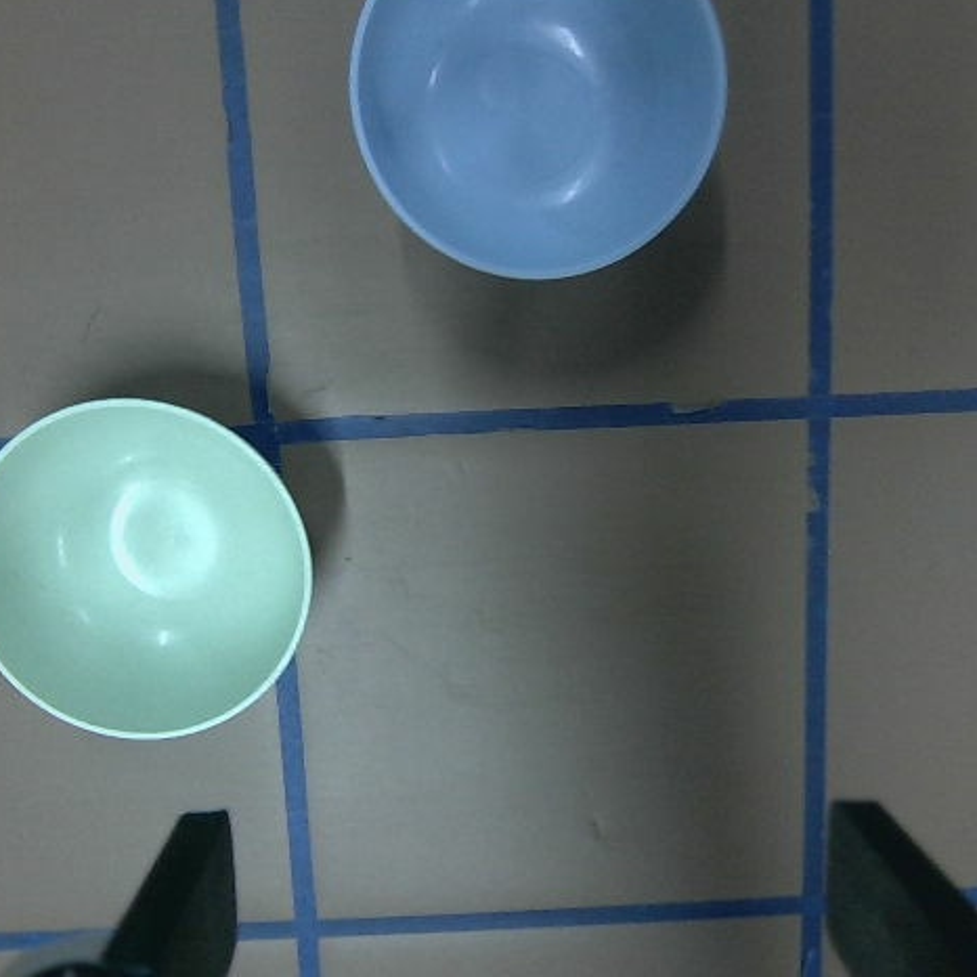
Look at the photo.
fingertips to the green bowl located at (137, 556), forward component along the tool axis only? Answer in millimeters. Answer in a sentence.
Moving straight along its axis, the tool tip reaches the level of the green bowl located at (137, 556) after 263 mm.
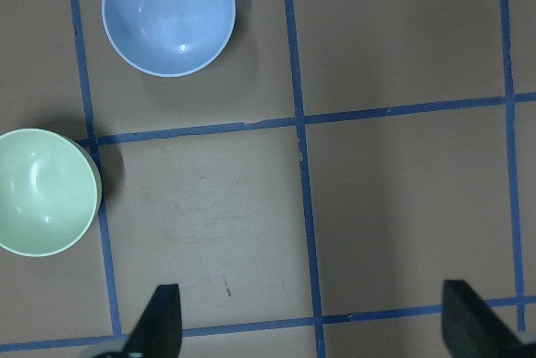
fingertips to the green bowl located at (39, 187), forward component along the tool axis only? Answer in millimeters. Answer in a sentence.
Moving straight along its axis, the tool tip reaches the level of the green bowl located at (39, 187) after 330 mm.
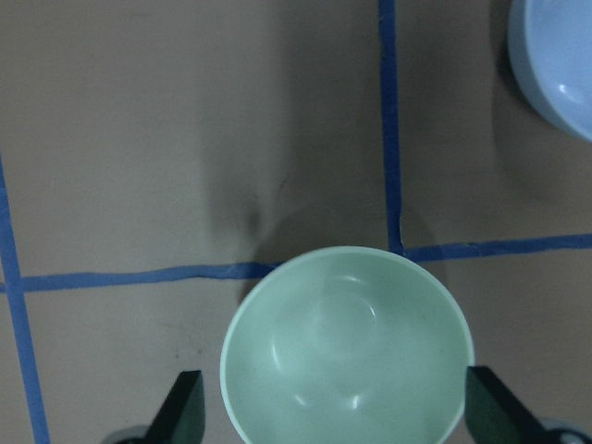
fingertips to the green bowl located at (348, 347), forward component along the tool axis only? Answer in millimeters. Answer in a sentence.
Moving straight along its axis, the tool tip reaches the level of the green bowl located at (348, 347) after 114 mm.
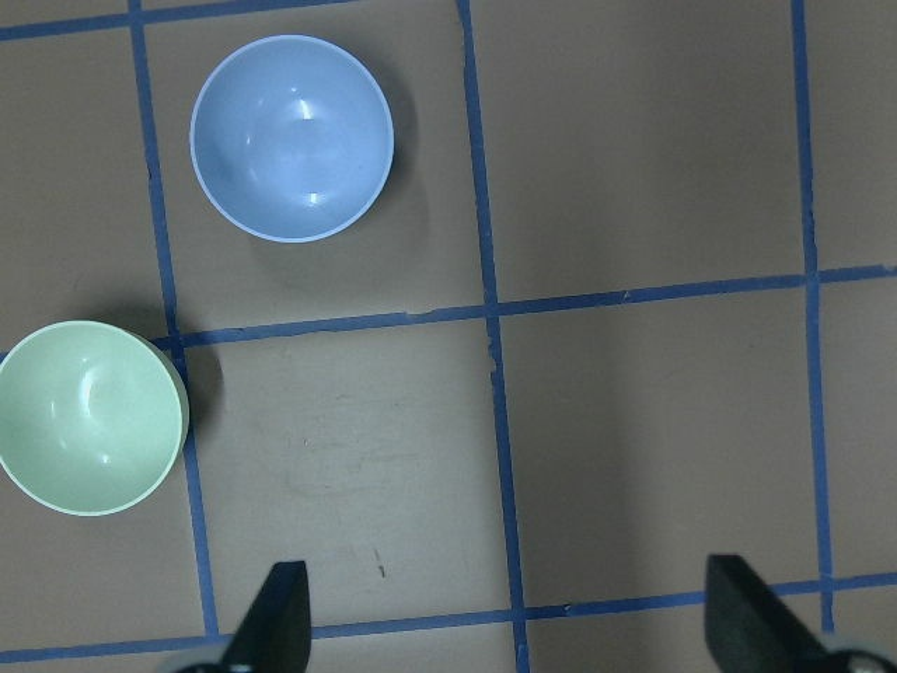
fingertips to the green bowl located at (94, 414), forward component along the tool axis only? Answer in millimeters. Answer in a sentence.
Moving straight along its axis, the tool tip reaches the level of the green bowl located at (94, 414) after 328 mm.
